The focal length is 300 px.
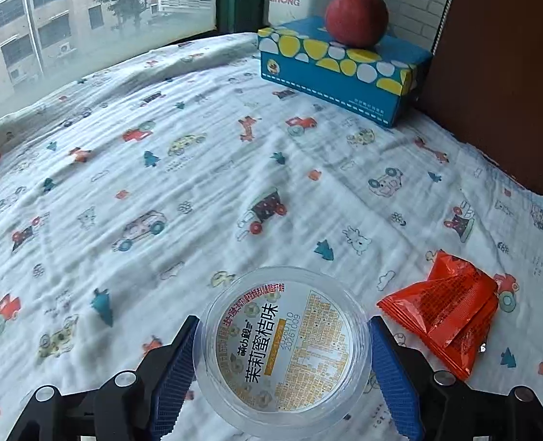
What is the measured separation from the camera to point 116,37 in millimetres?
424

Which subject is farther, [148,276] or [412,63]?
[412,63]

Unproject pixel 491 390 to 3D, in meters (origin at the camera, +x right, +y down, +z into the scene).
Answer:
(0.164, 0.123, 0.148)

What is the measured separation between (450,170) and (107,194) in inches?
14.95

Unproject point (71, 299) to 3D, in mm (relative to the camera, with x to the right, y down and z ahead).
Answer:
(-159, 59, 190)

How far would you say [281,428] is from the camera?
95 millimetres

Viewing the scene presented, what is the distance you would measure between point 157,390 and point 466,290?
0.669ft

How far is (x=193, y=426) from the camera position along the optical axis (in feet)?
0.47

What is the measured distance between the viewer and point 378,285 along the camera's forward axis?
0.694ft

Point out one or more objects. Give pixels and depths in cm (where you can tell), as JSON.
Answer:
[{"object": "orange snack wrapper", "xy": [447, 312], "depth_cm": 17.2}, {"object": "blue tissue box", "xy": [341, 67], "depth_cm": 33.0}, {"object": "red apple", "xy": [356, 17], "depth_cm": 29.1}, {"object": "patterned cloth", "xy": [138, 187], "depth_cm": 27.0}, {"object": "clear round plastic cup", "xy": [288, 366]}]

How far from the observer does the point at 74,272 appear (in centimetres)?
20.6

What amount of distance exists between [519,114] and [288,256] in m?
0.35

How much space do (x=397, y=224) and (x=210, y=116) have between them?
254mm

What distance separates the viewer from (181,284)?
207 mm

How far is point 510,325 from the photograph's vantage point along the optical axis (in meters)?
0.18

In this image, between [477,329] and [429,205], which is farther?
[429,205]

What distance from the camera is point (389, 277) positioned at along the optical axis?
0.22 metres
